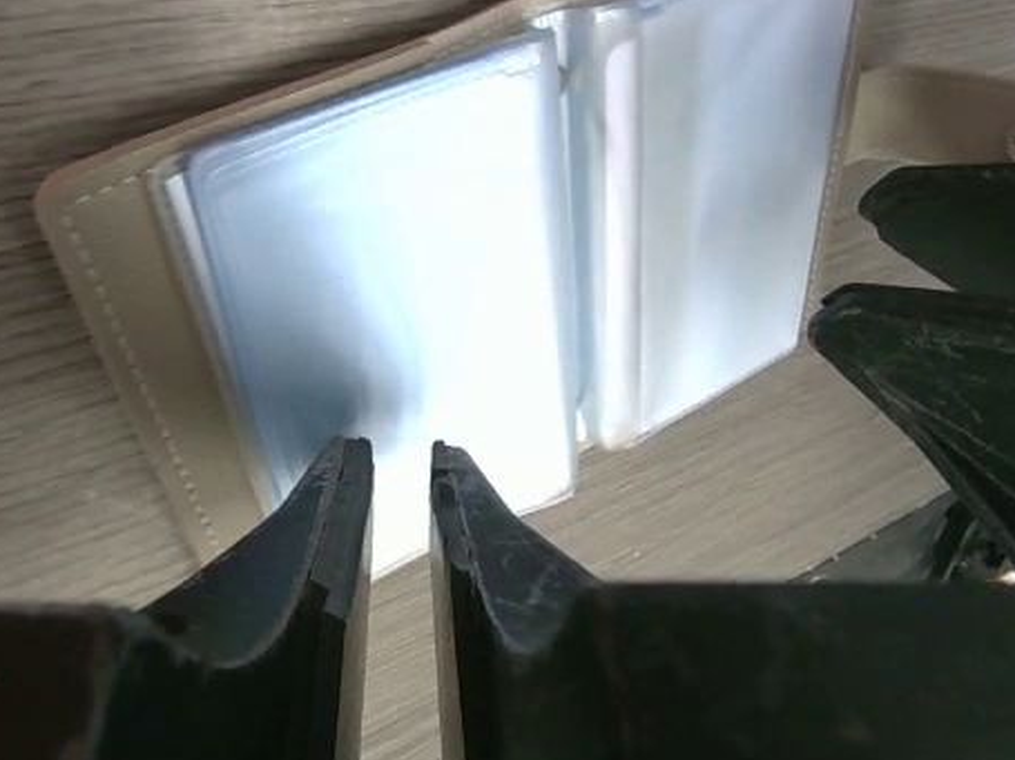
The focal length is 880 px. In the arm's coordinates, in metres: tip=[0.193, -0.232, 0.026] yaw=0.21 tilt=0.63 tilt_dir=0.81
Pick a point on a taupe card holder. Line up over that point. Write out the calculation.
Taupe card holder: at (114, 215)
Going straight down, the gripper lands at: (377, 438)
Gap right in the picture ≈ -0.037 m
Gap up in the picture ≈ 0.048 m
Picture right, in the arm's axes = (cos(yaw), sin(yaw)) = (cos(0.21), sin(0.21)) = (0.978, 0.208)
Picture up, in the arm's axes = (-sin(yaw), cos(yaw)) = (-0.208, 0.978)
Move = gap right · picture right + gap up · picture up = -0.037 · (0.978, 0.208) + 0.048 · (-0.208, 0.978) = (-0.046, 0.039) m
New position = tip + move = (0.193, -0.232) + (-0.046, 0.039) = (0.147, -0.193) m
Distance to move = √((-0.046)² + 0.039²) = 0.060 m
Lined up before the move (within 0.02 m)? 0.060 ≥ 0.02, so no
